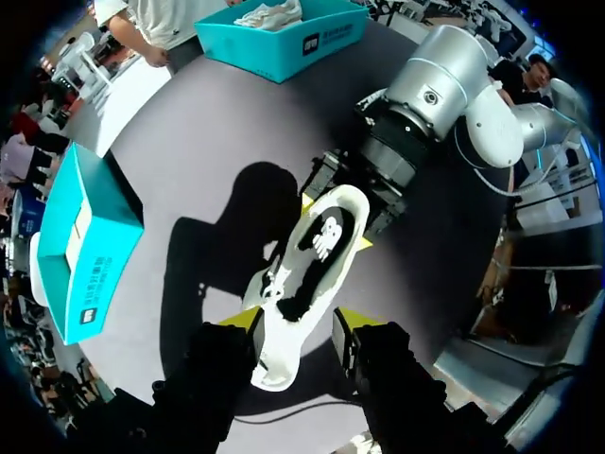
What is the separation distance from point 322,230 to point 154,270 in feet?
1.045

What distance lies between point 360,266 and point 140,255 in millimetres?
416

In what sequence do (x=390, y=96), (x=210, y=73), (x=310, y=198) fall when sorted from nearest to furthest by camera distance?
1. (x=390, y=96)
2. (x=310, y=198)
3. (x=210, y=73)

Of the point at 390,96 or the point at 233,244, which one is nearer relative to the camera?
the point at 390,96

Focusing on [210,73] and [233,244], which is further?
[210,73]

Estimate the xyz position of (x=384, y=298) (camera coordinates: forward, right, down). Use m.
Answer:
(0.305, 0.141, 0.113)

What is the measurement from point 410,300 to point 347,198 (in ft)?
0.755

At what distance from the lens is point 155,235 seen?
0.308 m

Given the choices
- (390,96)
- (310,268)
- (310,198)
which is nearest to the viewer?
(390,96)

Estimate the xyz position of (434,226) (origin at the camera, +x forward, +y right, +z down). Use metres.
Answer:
(0.321, 0.256, -0.010)

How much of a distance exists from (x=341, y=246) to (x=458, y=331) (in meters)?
0.353

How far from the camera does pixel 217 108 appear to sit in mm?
342

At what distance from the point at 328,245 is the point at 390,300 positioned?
15.4 centimetres

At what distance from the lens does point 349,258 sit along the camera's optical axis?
22.8cm

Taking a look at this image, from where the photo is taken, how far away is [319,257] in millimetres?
282

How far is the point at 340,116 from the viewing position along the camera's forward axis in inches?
13.55

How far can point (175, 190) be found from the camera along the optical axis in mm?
319

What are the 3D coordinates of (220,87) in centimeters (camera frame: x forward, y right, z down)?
(35.1, -18.7, -33.7)

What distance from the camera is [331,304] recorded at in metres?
0.303

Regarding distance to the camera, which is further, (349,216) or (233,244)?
(233,244)

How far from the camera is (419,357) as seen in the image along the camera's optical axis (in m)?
0.290

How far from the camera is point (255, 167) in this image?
1.073ft

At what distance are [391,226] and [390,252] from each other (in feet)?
0.144
